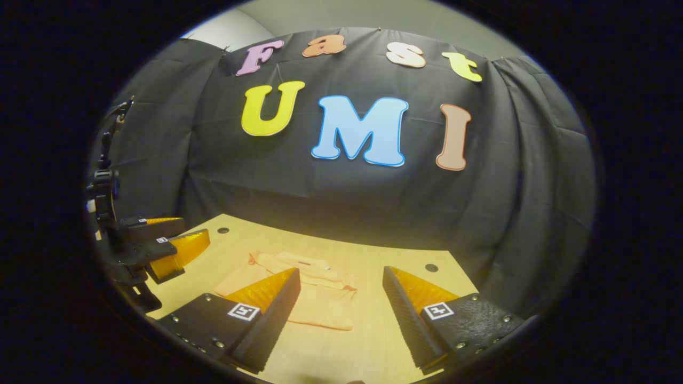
<question>Now determine: the shirt at [320, 298] or point [420, 112], which is farther from the camera? Answer in a sentence.</question>
<answer>In this photo, of the shirt at [320, 298] and point [420, 112], the more distant one is point [420, 112].</answer>
<question>Now determine: point [466, 155] or point [234, 105], which is farther from the camera? Answer in a sentence.</question>
<answer>In this photo, of point [466, 155] and point [234, 105], the more distant one is point [234, 105].</answer>
<question>Now determine: point [274, 202] or point [316, 103], which is farther from the camera? Answer in a sentence.</question>
<answer>In this photo, of point [274, 202] and point [316, 103], the more distant one is point [274, 202].</answer>
<question>Now determine: point [263, 221] or point [358, 76], which is farther from the camera? Answer in a sentence.</question>
<answer>In this photo, of point [263, 221] and point [358, 76], the more distant one is point [263, 221].</answer>
<question>Please estimate how far point [316, 103] lies from point [263, 221]. Answer in a sentence.</question>
<answer>The segment joining point [316, 103] and point [263, 221] has a length of 24.8 in.</answer>
